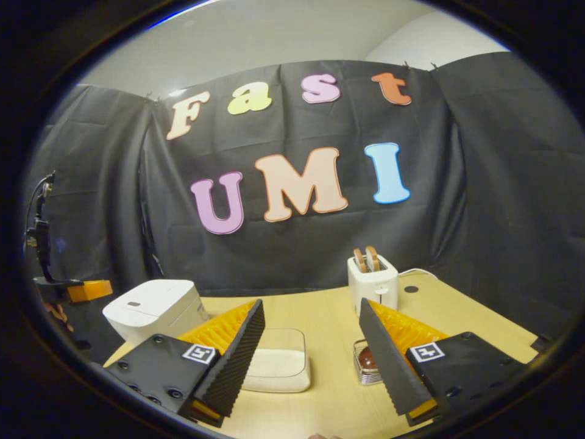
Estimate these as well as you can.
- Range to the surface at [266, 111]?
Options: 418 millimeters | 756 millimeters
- 756 millimeters
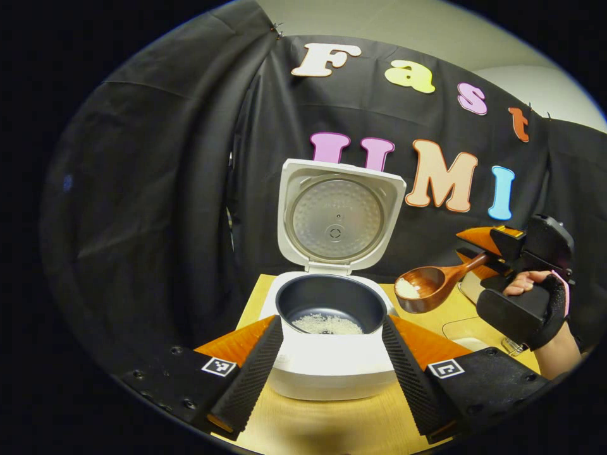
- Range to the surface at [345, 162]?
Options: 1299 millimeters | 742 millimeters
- 742 millimeters
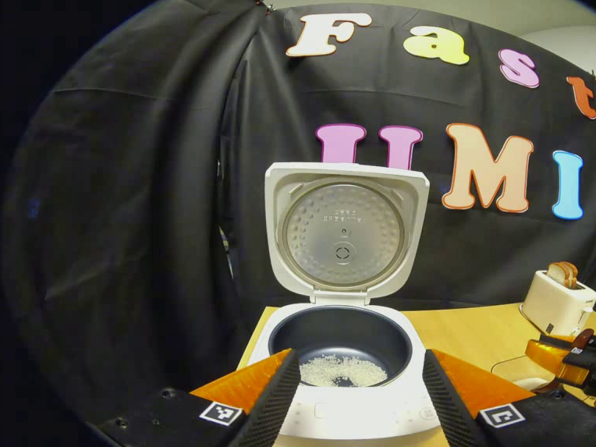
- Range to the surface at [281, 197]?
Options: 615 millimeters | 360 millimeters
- 360 millimeters
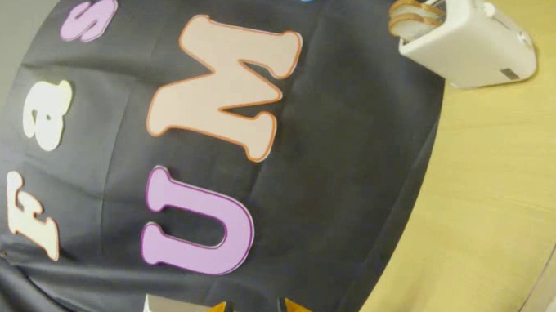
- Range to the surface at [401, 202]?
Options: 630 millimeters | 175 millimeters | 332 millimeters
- 630 millimeters
